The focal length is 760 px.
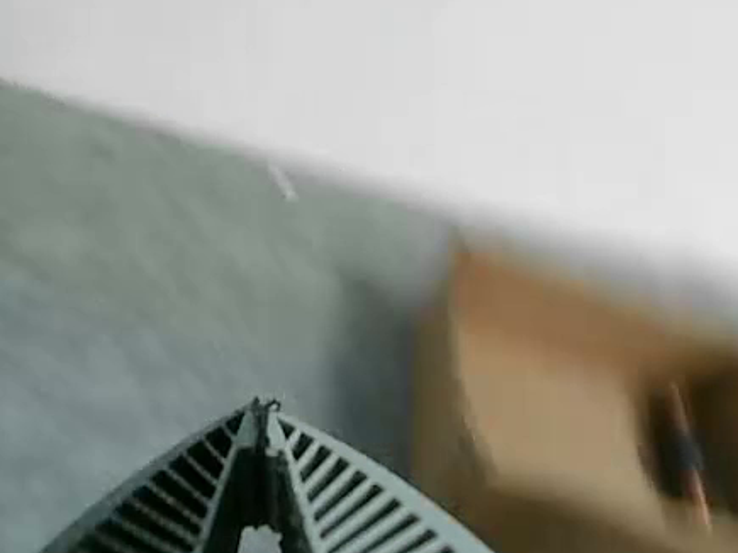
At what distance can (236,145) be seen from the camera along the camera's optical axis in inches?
18.35

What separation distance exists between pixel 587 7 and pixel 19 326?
13.49 inches

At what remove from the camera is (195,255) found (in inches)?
14.15

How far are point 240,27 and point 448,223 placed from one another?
0.17 meters

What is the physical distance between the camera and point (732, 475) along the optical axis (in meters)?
0.35

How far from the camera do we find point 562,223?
52.5 centimetres

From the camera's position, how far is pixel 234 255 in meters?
0.37

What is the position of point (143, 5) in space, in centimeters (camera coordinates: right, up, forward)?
(-12.3, 14.7, 41.5)

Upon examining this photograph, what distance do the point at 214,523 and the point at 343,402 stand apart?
8.42 inches

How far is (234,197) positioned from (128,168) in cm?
5.8

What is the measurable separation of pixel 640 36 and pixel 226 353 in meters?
0.31

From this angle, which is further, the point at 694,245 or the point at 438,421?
the point at 694,245

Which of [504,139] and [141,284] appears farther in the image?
[504,139]

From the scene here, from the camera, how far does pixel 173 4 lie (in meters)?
0.42

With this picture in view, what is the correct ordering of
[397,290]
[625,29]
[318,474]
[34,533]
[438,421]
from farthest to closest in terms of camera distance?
[625,29] → [397,290] → [438,421] → [34,533] → [318,474]

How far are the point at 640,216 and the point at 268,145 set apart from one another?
0.25m

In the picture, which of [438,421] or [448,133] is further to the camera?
[448,133]

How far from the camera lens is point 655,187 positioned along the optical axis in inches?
20.31

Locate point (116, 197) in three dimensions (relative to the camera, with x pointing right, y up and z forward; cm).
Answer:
(-12.5, 3.9, 37.3)

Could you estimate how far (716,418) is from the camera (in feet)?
1.24

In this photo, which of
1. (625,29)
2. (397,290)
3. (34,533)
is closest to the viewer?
(34,533)

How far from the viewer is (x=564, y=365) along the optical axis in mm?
387

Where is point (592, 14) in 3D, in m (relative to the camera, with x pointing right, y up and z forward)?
(0.124, 0.145, 0.444)
